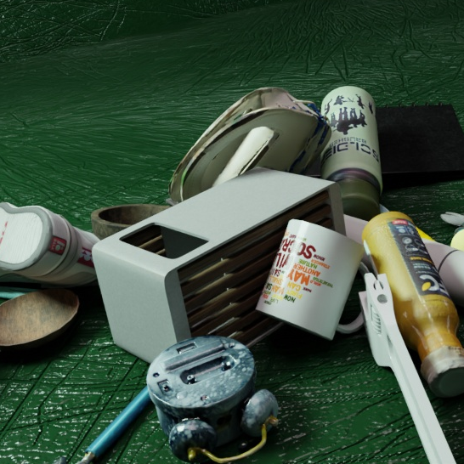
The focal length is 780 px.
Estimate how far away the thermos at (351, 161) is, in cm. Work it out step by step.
Opposite edges: (346, 85), (359, 219)
Actual span parallel to the image plane ≈ 17.0 cm
Apparent span = √((359 - 346)² + (219 - 85)²) = 135 px
Depth = focal length · actual span / apparent span = 780 · 17.0 / 135 = 98.2 cm
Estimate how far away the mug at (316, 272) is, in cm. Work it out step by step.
Opposite edges: (265, 283), (361, 320)
Actual span parallel to the image plane ≈ 9.6 cm
Apparent span = √((361 - 265)² + (320 - 283)²) = 103 px
Depth = focal length · actual span / apparent span = 780 · 9.6 / 103 = 72.7 cm
